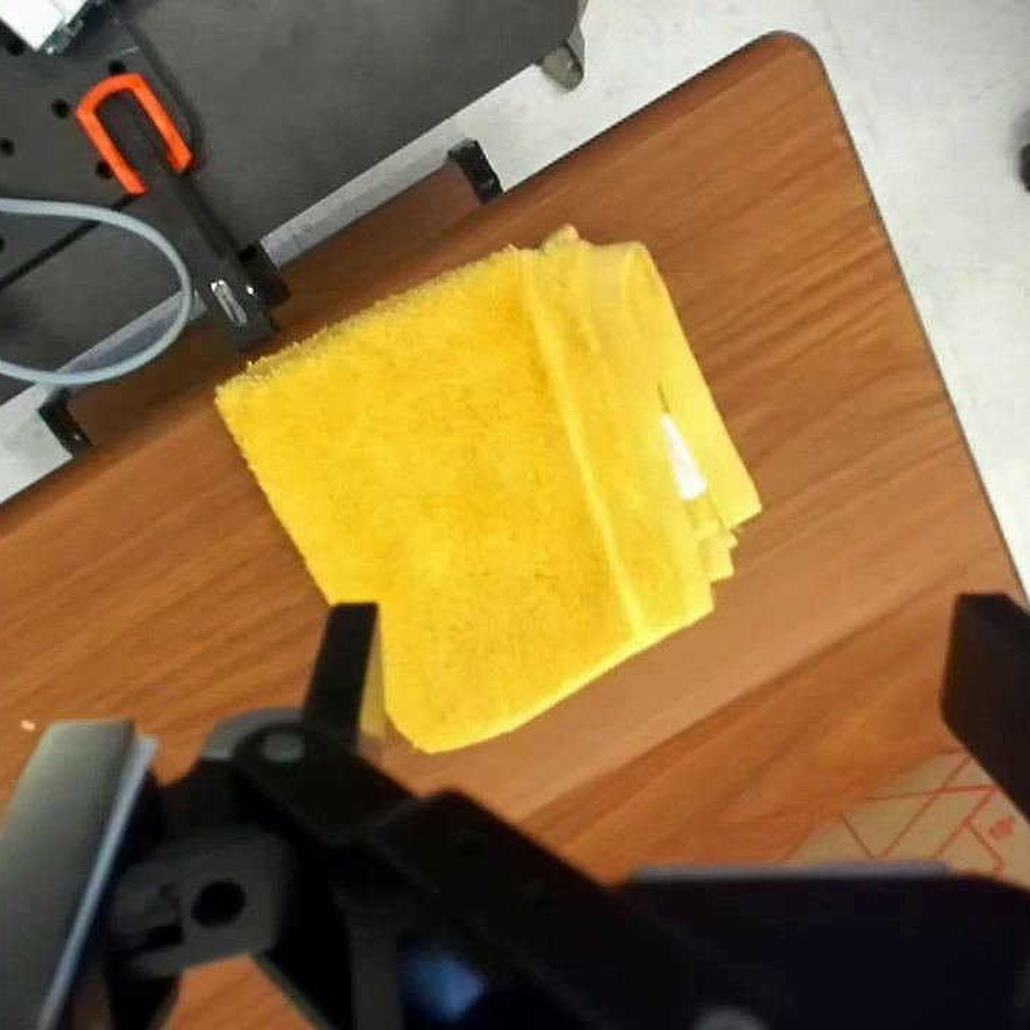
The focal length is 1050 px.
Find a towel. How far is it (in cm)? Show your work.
Position in the image: (488, 487)
Edge pixels: (315, 582), (704, 378)
Apparent size = √((704 − 315)² + (582 − 378)²) = 439 px
Real size ≈ 17.5 cm
Depth = focal length × real size ÷ apparent size = 1050 × 17.5 ÷ 439 = 41.9 cm
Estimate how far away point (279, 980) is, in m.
0.112
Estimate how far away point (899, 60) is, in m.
1.140
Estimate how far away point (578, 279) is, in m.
0.373
